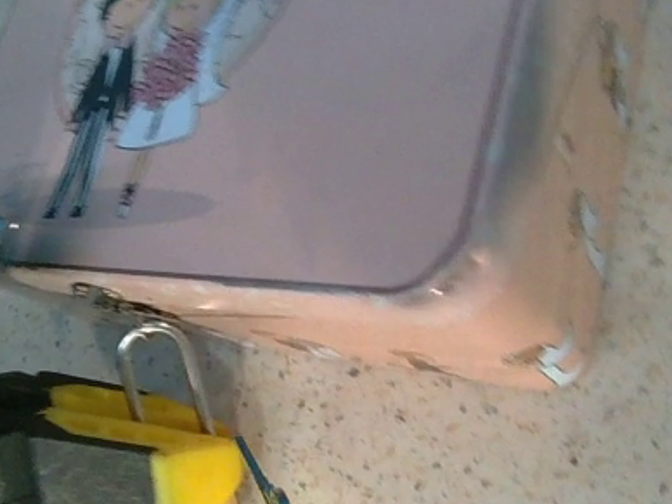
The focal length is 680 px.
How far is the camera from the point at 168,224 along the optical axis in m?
0.177

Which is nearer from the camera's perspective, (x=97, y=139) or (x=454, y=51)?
(x=454, y=51)

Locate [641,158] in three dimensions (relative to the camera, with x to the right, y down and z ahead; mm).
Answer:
(89, -27, 206)

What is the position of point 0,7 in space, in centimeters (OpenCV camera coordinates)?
(-27.3, -19.9, 54.8)

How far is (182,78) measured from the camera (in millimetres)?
200

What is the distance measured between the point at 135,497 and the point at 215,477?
0.029 metres

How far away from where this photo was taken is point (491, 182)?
0.132 m

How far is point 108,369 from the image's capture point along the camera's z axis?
11.90 inches

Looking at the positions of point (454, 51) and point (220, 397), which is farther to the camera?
point (220, 397)

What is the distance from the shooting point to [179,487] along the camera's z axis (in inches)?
7.55

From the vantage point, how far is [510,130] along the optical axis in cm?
13.6

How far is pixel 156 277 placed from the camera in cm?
17.2

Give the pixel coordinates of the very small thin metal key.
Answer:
(276, 499)

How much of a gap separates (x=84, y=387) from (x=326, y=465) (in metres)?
0.087

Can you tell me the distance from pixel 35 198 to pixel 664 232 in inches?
7.65

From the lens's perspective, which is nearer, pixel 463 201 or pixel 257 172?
pixel 463 201

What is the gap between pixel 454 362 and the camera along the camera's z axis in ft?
0.590

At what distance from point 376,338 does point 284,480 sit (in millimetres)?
89
